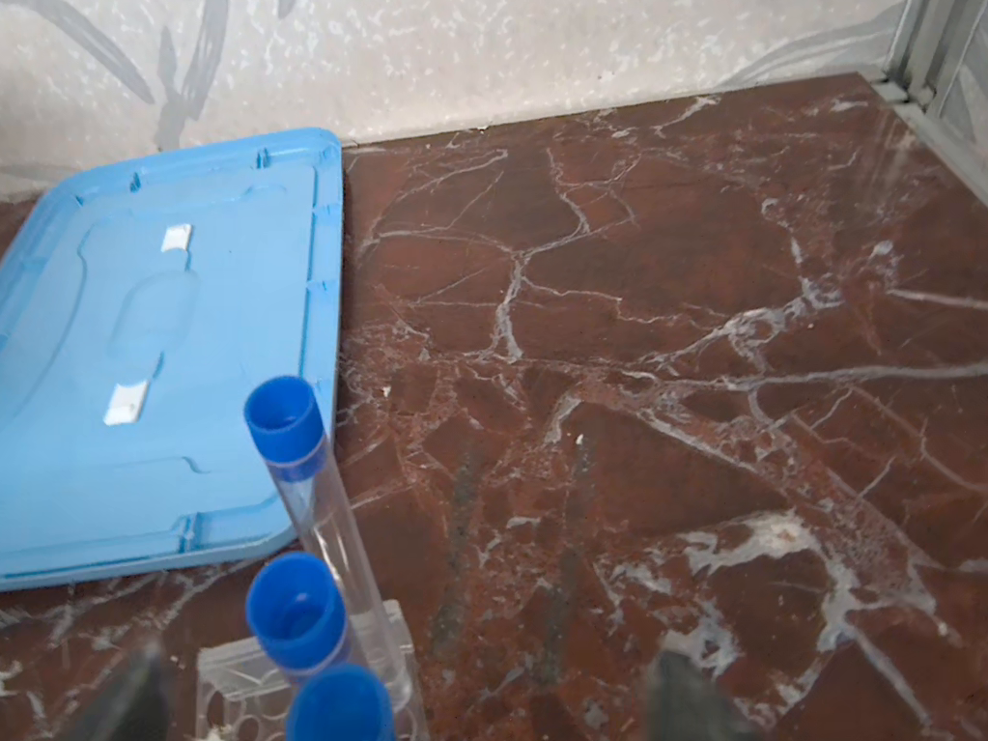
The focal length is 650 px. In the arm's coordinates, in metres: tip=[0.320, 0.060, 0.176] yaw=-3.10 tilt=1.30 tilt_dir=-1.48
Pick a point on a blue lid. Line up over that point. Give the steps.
Blue lid: pixel (342, 727)
Going straight down, the gripper lands at: (396, 692)
Error right in the image ≈ -0.007 m
Error up in the image ≈ -0.004 m
Image right, in the arm's axes = (cos(yaw), sin(yaw)) = (cos(-3.10), sin(-3.10)) = (-0.999, -0.042)
Image up, in the arm's axes = (-sin(yaw), cos(yaw)) = (0.042, -0.999)
Move = error right * image right + error up * image up = -0.007 * (-0.999, -0.042) + (-0.004) * (0.042, -0.999) = (0.007, 0.004) m
New position = tip + move = (0.320, 0.060) + (0.007, 0.004) = (0.327, 0.064) m
Distance to move = sqrt(0.007^2 + 0.004^2) = 0.008 m
Lined up already (within 0.02 m)? 0.008 < 0.02, so yes
